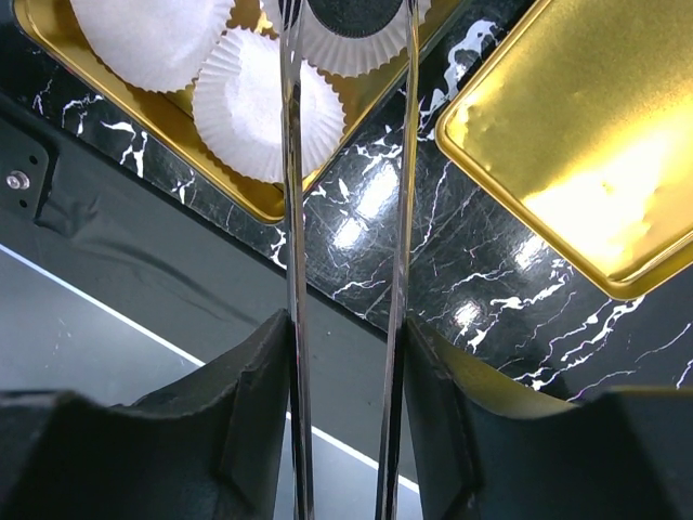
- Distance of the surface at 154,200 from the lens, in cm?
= 30.3
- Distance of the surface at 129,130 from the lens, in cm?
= 28.4
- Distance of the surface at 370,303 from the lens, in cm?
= 31.9
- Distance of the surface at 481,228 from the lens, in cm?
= 27.8
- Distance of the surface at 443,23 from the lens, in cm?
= 22.4
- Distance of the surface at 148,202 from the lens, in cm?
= 30.4
